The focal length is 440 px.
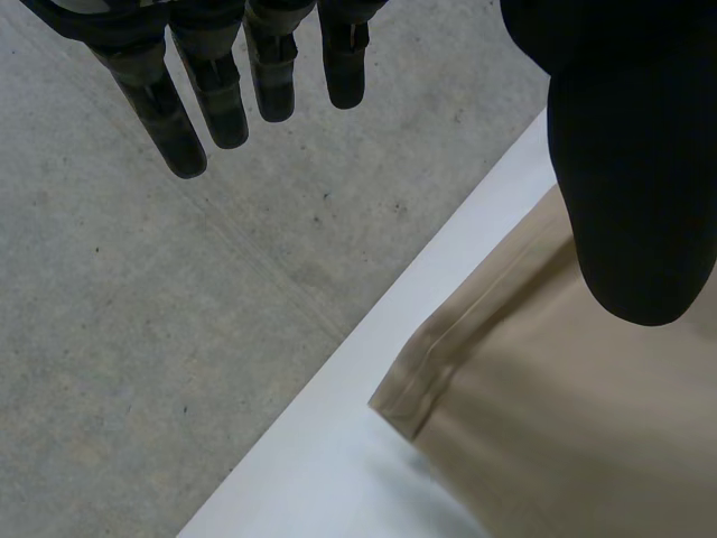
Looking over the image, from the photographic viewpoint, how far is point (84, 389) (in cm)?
52.4

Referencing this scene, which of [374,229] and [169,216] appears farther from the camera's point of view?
[374,229]

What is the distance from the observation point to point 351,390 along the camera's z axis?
47.7 centimetres

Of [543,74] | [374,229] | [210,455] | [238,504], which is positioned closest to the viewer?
[238,504]

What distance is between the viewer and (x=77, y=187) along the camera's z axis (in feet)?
1.776

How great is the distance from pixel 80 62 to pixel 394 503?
2.057 ft

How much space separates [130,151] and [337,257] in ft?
1.016

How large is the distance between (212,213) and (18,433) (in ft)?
1.113

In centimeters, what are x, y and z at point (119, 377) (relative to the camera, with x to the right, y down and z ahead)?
(-29.6, 12.9, 53.9)

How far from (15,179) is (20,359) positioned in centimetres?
21.2

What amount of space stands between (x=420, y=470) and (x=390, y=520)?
3.6cm

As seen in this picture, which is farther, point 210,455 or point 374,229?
point 374,229

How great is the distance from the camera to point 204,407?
1.871 ft

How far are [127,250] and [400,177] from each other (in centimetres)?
41.0

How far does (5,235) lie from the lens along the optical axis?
0.509 metres

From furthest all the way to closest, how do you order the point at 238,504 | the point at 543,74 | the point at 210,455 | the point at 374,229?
the point at 543,74
the point at 374,229
the point at 210,455
the point at 238,504

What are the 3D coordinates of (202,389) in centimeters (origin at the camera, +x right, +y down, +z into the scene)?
(-20.5, 15.2, 57.2)

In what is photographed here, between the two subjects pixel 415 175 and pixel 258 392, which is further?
pixel 415 175

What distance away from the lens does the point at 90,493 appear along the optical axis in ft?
1.693

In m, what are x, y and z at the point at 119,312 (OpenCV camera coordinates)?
(-0.300, 0.049, 0.545)

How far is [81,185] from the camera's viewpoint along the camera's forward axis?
1.781 feet

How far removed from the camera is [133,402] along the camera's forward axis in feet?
1.776

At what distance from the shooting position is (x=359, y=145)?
68.5 cm
